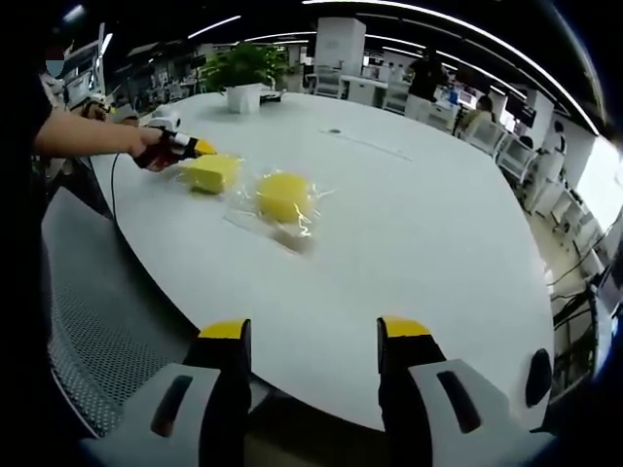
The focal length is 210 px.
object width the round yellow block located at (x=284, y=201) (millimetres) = 74
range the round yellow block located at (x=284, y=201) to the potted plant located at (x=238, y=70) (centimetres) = 67.8
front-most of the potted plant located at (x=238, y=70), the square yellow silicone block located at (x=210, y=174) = square yellow silicone block
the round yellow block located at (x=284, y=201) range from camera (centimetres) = 27.8
